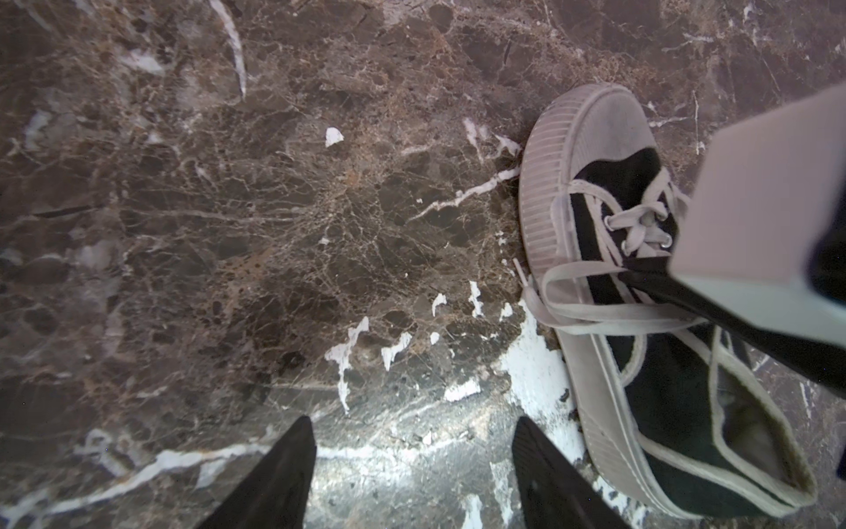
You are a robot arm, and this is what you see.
end effector centering move for the sneaker at <692, 441>: right by 143 millimetres, down by 54 millimetres
the sneaker at <692, 441> observed depth: 148 millimetres
